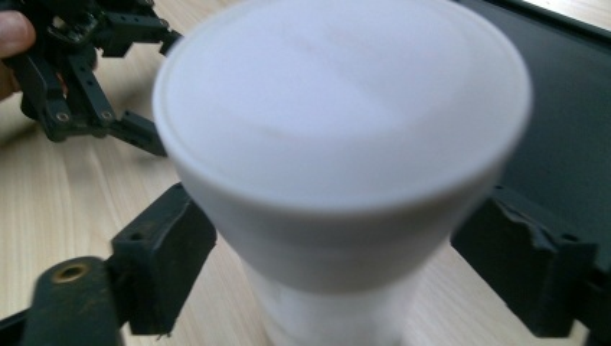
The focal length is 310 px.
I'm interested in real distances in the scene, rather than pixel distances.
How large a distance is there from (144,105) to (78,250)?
11.9 centimetres

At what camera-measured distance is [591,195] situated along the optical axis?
170 mm

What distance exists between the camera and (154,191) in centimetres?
19.0

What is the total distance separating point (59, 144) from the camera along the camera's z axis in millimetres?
218

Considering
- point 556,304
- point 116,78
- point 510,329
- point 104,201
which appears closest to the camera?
point 556,304

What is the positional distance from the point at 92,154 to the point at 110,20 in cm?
8.7

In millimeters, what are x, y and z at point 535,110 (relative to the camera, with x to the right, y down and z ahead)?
(158, -43, 213)

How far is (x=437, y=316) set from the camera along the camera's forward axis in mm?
139

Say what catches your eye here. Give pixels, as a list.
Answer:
- jar [339, 108]

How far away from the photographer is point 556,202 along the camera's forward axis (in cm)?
16.8

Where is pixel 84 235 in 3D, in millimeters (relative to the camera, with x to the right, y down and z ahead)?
(-123, 35, 173)

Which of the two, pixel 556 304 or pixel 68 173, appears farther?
pixel 68 173

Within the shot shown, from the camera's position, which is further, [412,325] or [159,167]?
[159,167]

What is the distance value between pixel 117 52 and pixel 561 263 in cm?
26.4

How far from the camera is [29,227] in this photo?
0.18 metres

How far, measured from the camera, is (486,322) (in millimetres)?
136

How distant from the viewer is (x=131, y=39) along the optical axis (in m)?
0.21

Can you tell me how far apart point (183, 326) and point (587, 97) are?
29.1 cm
